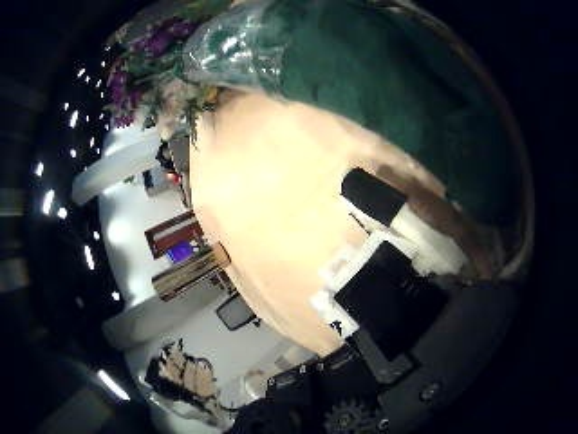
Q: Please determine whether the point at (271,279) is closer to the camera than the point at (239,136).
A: no
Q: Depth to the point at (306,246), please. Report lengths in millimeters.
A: About 147 mm.
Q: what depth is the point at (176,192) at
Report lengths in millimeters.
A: Estimated at 3541 mm.
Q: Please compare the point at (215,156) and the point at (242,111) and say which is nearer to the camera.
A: The point at (242,111) is the nearer one.
